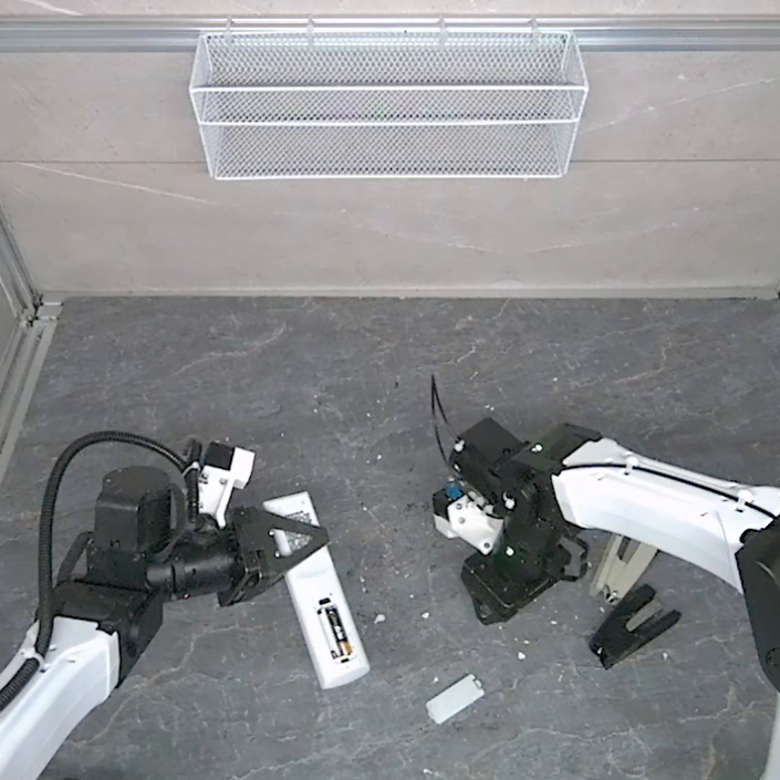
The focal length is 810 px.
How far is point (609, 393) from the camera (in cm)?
111.5
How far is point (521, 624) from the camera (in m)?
0.905
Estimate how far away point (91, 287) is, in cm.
125.4
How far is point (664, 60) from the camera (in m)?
0.983
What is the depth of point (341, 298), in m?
1.226
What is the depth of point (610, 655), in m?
0.865
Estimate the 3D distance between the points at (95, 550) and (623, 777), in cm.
56.4
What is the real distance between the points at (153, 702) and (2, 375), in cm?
57.9
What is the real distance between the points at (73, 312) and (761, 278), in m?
1.063
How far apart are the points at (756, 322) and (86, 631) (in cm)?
103.5
